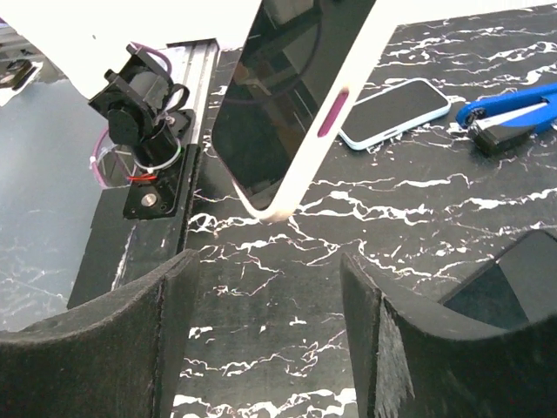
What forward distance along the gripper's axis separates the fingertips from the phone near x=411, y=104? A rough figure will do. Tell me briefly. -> Something like 35 centimetres.
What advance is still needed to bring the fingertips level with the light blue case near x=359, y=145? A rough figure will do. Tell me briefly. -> About 29 centimetres, forward only.
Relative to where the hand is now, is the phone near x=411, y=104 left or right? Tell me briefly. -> Hmm, right.
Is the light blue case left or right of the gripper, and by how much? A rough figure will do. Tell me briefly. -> Something like 10 centimetres to the right.
